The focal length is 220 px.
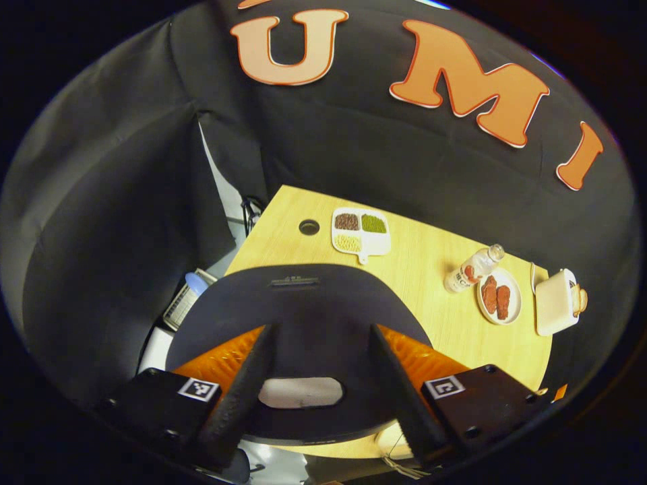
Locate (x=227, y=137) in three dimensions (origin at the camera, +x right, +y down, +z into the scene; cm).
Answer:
(-38.8, -48.9, 72.0)

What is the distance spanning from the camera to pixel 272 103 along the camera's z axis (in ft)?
1.722

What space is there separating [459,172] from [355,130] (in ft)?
1.039

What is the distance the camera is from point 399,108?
0.408m

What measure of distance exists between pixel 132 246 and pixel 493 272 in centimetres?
118.8

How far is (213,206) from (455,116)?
3.604 ft

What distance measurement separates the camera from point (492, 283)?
19.23 inches

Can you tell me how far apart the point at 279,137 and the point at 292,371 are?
74.3 centimetres

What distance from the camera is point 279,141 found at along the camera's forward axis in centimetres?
66.7

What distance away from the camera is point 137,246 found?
549 mm

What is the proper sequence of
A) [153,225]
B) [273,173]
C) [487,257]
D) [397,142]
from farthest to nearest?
[273,173] → [153,225] → [397,142] → [487,257]

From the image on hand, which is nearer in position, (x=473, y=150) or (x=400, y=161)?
(x=473, y=150)

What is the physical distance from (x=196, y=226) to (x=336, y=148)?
766 millimetres

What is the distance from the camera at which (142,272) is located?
606 millimetres

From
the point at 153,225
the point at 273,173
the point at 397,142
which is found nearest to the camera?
the point at 397,142

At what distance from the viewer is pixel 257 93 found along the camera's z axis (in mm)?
507

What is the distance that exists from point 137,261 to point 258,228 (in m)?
0.504

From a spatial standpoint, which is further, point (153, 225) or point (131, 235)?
point (153, 225)

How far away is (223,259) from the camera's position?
1.295m

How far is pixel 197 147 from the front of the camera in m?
0.682

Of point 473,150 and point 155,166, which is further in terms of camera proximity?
point 155,166

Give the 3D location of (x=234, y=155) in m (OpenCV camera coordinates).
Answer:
(-0.382, -0.433, 0.809)

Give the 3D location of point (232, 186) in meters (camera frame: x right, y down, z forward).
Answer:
(-0.462, -0.323, 0.992)
